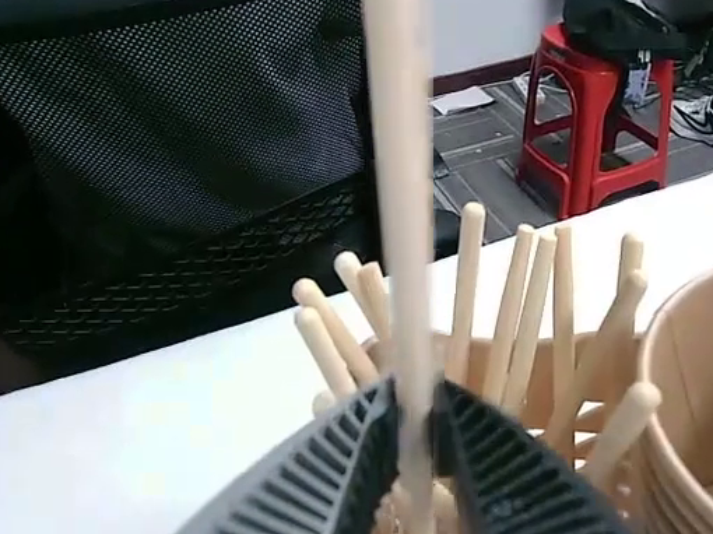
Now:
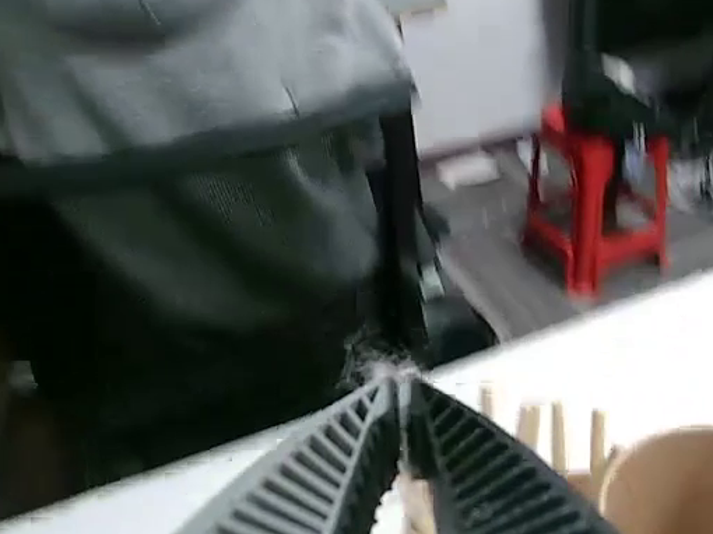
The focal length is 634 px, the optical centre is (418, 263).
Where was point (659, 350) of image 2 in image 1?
[684, 239]
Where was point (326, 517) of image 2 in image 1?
on the gripper
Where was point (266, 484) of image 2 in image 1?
on the gripper
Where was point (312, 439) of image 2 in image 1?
on the gripper
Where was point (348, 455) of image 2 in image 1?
on the gripper
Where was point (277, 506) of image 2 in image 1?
on the gripper
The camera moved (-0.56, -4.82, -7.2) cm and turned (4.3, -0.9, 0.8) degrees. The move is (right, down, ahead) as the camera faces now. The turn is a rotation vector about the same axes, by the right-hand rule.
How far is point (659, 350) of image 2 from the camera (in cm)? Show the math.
Same point in image 1: (684, 239)
Lens distortion: small
Without the rotation = (684, 239) rotated by (-4.3, 0.9, -0.8) degrees = (696, 283)
Parallax in y = 283 - 350 = -67 px
Pixels from centre = 283 - 263 = 20 px
Depth = (focal length · move down - pixels from centre · move ahead) / parallax = (634 · (-4.82) - 20 · (-7.2)) / (-67) = (-3055.88 - (-144)) / (-67) = -2911.88 / (-67) = 43.5 cm
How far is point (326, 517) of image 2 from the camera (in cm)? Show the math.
Same point in image 1: it moves with the camera, so can't triangulate
Estimated depth ≈ 8.9 cm
